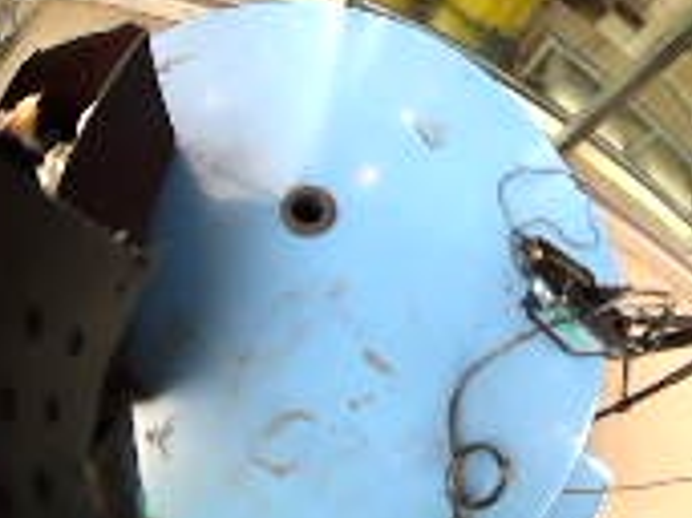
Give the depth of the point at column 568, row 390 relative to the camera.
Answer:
35.9 centimeters.
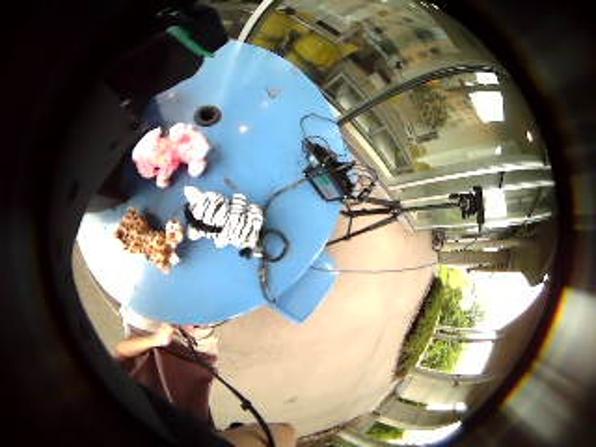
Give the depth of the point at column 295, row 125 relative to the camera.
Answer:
46.1 centimeters.
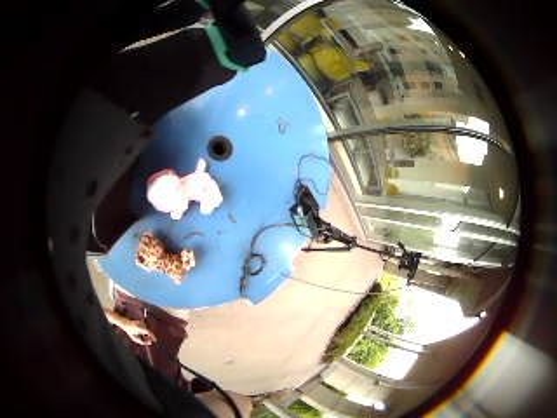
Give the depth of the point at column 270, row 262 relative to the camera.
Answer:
50.1 centimeters.
